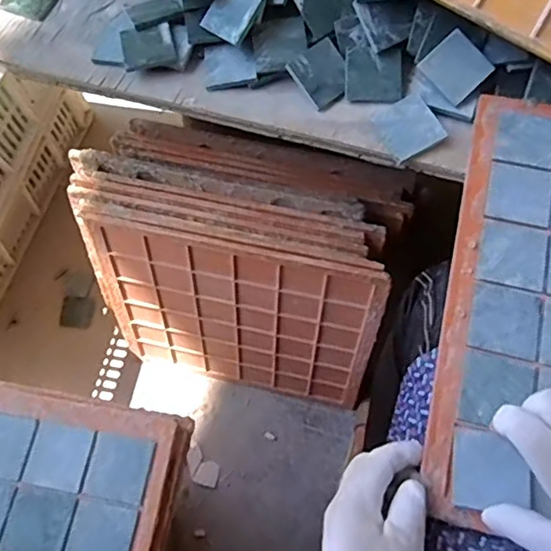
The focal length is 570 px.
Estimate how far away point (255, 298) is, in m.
0.735
